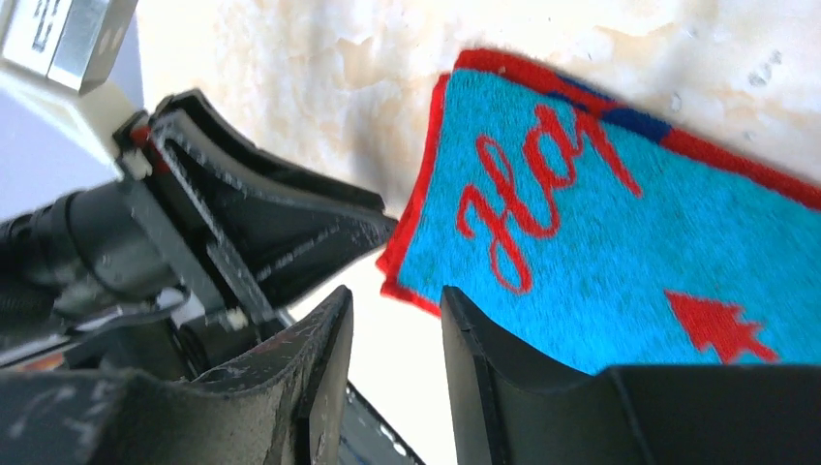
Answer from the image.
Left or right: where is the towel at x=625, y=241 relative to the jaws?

Right.

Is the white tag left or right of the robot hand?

Left.

